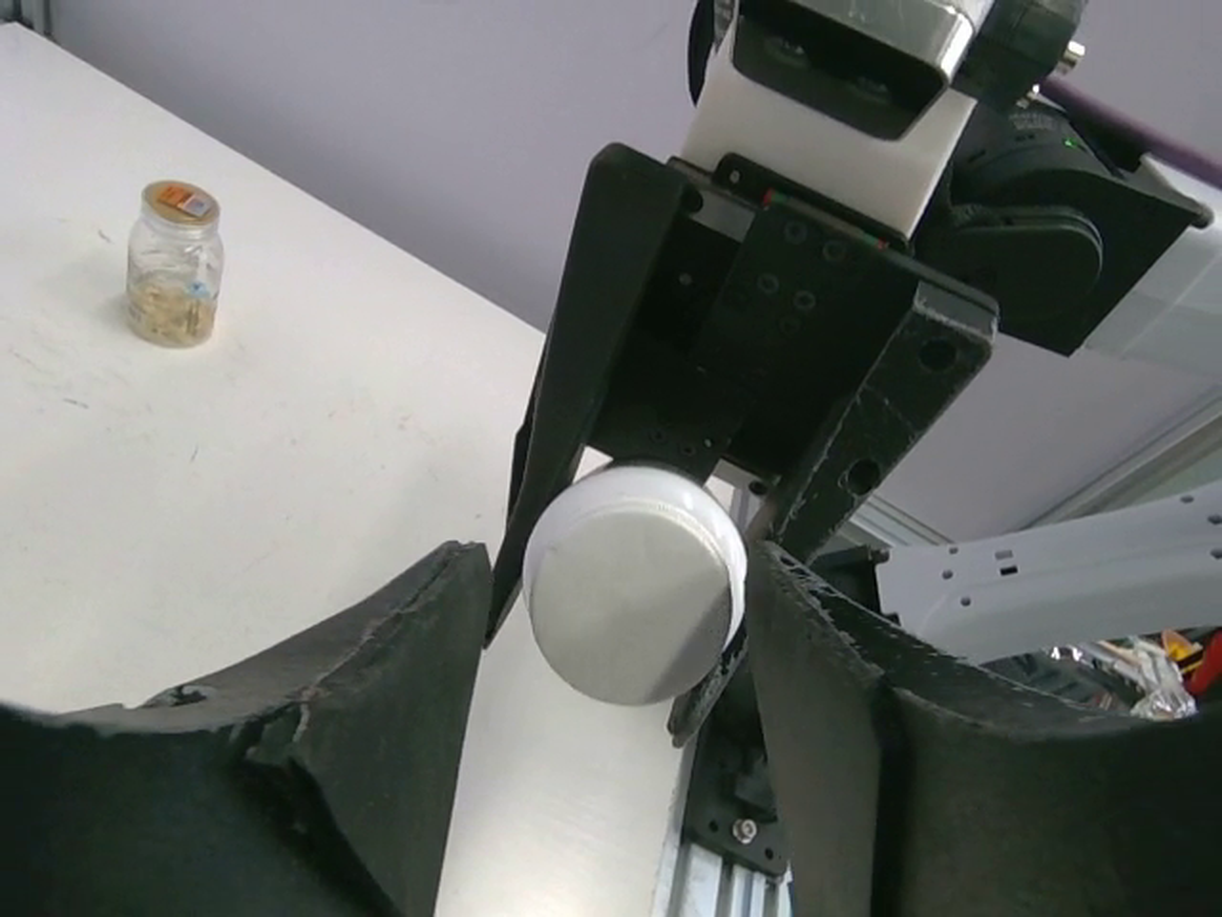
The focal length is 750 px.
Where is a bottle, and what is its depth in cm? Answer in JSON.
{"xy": [176, 253], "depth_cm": 42.9}
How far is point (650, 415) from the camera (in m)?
0.22
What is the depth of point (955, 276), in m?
0.23
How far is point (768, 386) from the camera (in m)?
0.20
